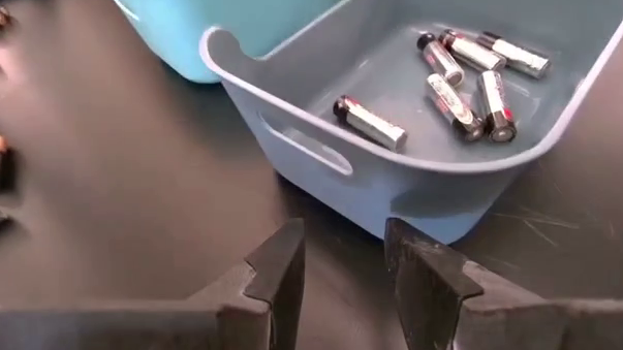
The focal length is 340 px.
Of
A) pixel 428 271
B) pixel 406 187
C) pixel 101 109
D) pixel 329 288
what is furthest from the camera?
pixel 101 109

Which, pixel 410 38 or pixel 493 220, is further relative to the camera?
pixel 410 38

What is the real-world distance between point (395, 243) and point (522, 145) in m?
0.137

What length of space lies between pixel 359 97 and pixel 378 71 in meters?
0.030

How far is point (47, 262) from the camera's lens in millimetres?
185

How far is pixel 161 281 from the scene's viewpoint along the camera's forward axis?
0.166 m

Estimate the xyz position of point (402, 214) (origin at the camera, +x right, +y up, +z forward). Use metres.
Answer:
(0.034, -0.015, 0.125)

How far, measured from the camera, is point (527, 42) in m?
0.220

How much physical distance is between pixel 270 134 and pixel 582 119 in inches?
7.01

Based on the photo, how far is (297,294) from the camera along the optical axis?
89 mm

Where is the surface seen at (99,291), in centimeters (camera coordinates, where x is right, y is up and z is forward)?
(-10.8, -5.9, 16.9)

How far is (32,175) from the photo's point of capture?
231mm

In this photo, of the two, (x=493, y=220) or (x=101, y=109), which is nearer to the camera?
(x=493, y=220)

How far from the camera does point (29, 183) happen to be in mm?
226

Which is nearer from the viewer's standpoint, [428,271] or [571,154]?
[428,271]

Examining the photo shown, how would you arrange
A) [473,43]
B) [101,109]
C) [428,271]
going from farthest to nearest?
1. [101,109]
2. [473,43]
3. [428,271]

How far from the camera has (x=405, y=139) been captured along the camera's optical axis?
192 millimetres

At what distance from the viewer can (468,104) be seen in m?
0.195

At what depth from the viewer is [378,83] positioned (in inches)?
9.06

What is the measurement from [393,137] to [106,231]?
0.172m

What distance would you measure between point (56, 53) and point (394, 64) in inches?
13.43

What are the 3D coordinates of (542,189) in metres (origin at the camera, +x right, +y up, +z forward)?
(0.115, -0.007, 0.166)

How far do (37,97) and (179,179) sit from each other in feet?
0.641
